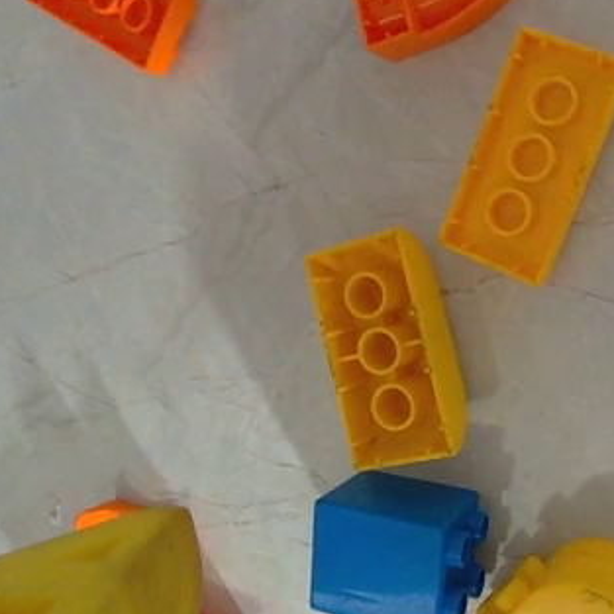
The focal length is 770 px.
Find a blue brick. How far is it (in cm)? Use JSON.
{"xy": [397, 538], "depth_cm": 20.5}
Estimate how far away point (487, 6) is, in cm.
21.7
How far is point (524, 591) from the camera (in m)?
0.201
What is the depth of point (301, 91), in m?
0.249
